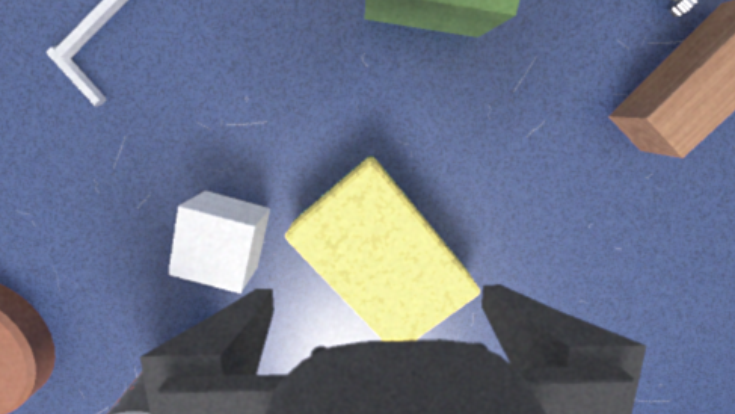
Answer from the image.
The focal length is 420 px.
<question>Does reaching the block at pixel [218, 240] mean moving the hand left or right?</question>
<answer>In the photo, the block at pixel [218, 240] is found to the left of the gripper.</answer>
<question>Does reaching the hex key mean moving the hand left or right?</question>
<answer>In the photo, the hex key is found to the left of the gripper.</answer>
<question>Does reaching the block at pixel [691, 86] mean moving the hand left or right?</question>
<answer>In the photo, the block at pixel [691, 86] is found to the right of the gripper.</answer>
<question>Does reaching pixel [166, 292] mean moving the hand left or right?</question>
<answer>In the photo, pixel [166, 292] is found to the left of the gripper.</answer>
